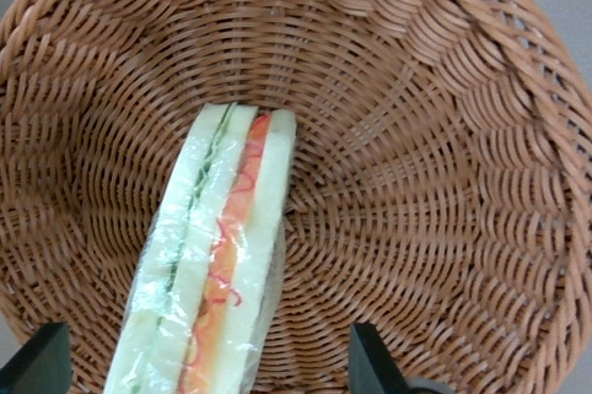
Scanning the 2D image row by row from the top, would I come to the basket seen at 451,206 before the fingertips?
yes
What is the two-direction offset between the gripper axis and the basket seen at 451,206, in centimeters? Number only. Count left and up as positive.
-11.2, 2.6
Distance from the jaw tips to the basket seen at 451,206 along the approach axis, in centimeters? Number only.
7.4
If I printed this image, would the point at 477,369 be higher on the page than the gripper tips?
no
